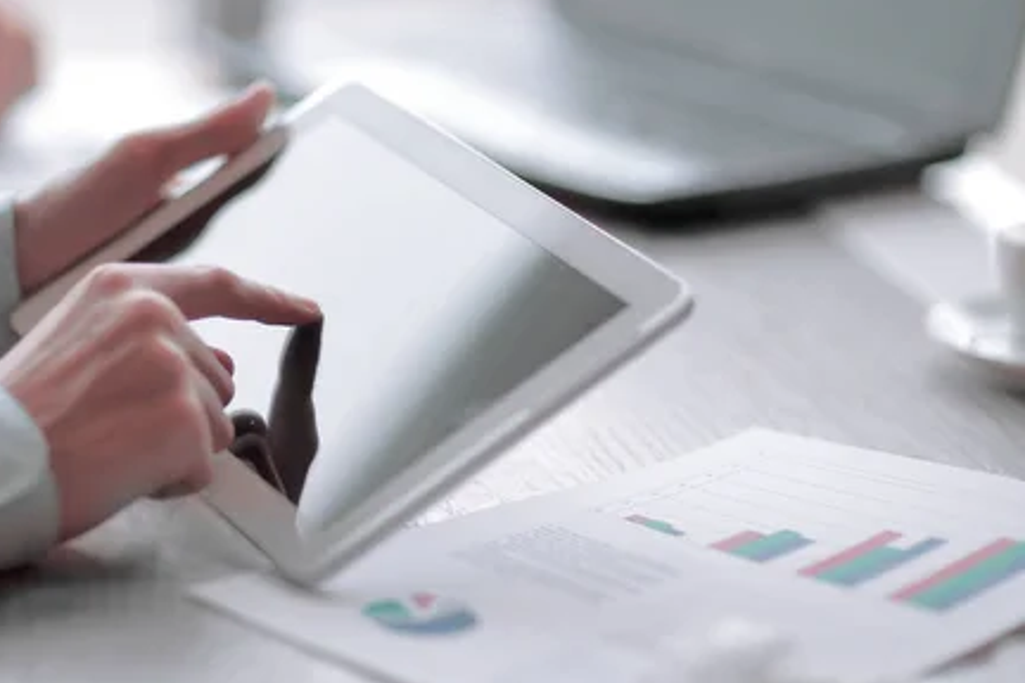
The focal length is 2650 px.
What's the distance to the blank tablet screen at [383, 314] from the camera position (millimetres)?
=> Maybe 1014 mm.
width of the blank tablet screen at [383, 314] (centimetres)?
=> Probably around 13 cm.
